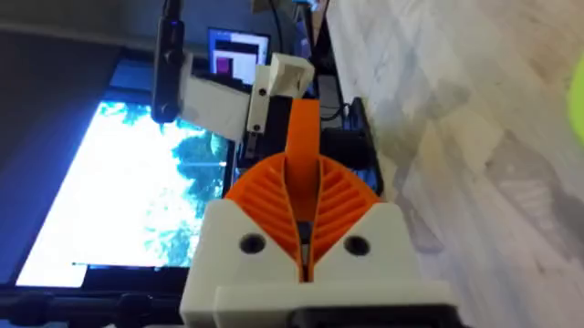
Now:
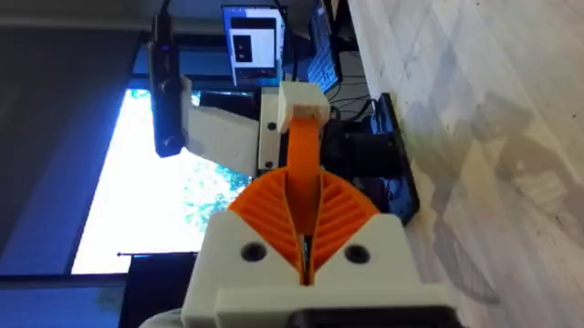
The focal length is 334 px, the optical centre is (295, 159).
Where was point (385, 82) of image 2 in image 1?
[358, 89]
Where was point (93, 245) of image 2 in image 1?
[44, 258]
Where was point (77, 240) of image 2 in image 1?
[27, 249]
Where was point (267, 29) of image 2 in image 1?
[250, 55]
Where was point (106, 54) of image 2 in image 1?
[85, 65]
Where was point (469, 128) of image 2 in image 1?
[425, 111]
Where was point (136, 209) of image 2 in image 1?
[96, 222]
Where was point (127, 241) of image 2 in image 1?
[82, 256]
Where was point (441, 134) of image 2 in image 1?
[402, 121]
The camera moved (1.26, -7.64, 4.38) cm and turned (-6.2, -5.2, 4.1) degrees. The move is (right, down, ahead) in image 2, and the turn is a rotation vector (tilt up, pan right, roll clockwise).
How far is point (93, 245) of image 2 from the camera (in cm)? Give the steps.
Match in image 1: (44, 258)
Lens distortion: small
Corrected for the turn = (44, 258) rotated by (6.2, 5.2, -4.1) degrees = (100, 230)
Parallax in y = 230 - 245 = -15 px
Pixels from centre = 230 - 159 = 71 px
Depth = (focal length · move down - pixels from centre · move ahead) / parallax = (334 · (-7.64) - 71 · 4.38) / (-15) = (-2551.76 - 310.98) / (-15) = -2862.74 / (-15) = 190.8 cm
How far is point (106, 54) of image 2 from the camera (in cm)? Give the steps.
Match in image 1: (85, 65)
Lens distortion: small
Corrected for the turn = (85, 65) rotated by (6.2, 5.2, -4.1) degrees = (112, 45)
Parallax in y = 45 - 54 = -9 px, too small to triangulate
Depth by eye ≈ 221.1 cm
